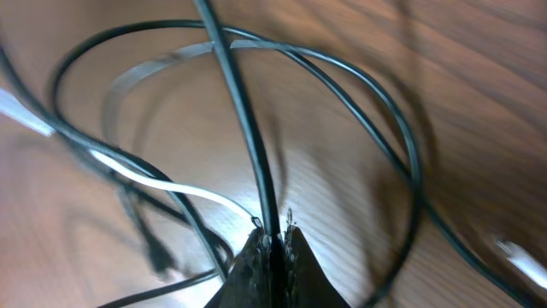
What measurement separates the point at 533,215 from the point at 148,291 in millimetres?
232

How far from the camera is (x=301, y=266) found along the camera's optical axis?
6.6cm

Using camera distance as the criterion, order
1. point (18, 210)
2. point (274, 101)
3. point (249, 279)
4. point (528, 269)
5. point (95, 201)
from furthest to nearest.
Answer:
point (18, 210) > point (95, 201) > point (274, 101) > point (528, 269) > point (249, 279)

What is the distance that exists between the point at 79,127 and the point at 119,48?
79 mm

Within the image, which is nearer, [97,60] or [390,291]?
[390,291]

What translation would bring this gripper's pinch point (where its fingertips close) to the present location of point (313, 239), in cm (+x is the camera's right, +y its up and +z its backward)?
(2.4, -1.5, -6.4)

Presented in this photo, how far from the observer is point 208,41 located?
0.200 meters

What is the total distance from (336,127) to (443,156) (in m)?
0.056

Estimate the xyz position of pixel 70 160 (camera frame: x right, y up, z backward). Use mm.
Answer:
(-180, -7, -247)

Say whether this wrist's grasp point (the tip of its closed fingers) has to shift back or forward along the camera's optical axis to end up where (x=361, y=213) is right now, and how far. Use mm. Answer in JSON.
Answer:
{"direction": "forward", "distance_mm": 55}

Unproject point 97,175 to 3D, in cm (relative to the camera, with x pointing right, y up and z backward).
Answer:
(-14.6, -2.0, -23.1)

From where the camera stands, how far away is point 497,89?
0.431 ft

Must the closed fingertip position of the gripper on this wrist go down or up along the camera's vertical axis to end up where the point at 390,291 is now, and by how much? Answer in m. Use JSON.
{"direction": "down", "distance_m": 0.036}

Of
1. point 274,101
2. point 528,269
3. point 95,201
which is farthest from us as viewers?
point 95,201

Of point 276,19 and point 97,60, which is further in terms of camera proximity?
point 97,60

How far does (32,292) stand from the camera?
250 mm

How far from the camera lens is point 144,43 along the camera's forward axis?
0.225 meters

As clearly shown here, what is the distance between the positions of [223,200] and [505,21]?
0.180 meters

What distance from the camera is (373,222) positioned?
0.483 feet

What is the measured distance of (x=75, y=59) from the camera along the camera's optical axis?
258 millimetres

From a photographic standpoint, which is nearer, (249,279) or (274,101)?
(249,279)

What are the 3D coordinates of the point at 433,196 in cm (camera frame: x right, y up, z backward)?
(8.1, -2.2, -13.8)

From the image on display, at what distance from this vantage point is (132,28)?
0.233 metres

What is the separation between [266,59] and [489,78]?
0.121 meters

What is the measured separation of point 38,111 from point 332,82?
0.288m

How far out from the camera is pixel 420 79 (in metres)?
0.145

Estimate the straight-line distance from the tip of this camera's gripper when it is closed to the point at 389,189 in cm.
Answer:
8.2
